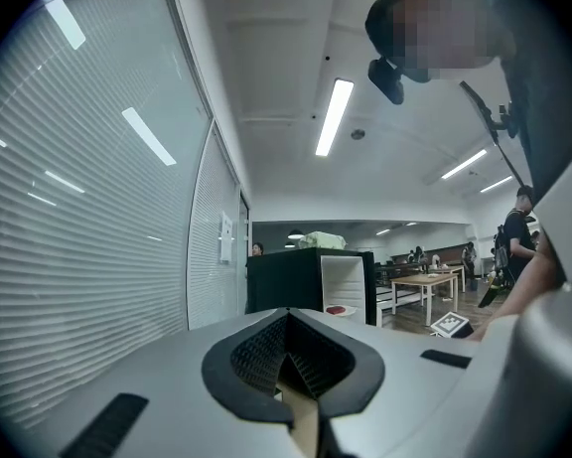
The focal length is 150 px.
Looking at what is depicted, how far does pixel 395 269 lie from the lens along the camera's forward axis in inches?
139.62

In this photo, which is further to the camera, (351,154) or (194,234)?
(351,154)

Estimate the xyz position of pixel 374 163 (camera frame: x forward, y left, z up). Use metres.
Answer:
(3.325, -2.229, 1.667)

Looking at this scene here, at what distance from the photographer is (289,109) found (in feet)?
7.128

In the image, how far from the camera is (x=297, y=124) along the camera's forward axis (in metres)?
2.432

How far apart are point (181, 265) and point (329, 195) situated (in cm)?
314.9

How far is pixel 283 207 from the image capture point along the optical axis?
10.426ft

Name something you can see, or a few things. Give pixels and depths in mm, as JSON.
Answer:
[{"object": "red plate", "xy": [339, 310], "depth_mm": 572}, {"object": "fridge", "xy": [286, 281], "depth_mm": 441}]

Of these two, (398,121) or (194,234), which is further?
(398,121)

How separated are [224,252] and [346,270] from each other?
1.151 metres

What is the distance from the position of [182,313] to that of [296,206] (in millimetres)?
2828

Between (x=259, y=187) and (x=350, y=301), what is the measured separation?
3010 millimetres

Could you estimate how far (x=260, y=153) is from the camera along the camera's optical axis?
3033 millimetres

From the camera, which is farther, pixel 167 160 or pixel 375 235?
pixel 375 235

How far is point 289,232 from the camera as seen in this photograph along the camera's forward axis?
3762mm

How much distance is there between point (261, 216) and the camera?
311.3cm

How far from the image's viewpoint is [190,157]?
819mm

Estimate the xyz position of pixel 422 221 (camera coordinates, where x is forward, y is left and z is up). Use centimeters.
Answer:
(329.4, -372.6, 25.1)
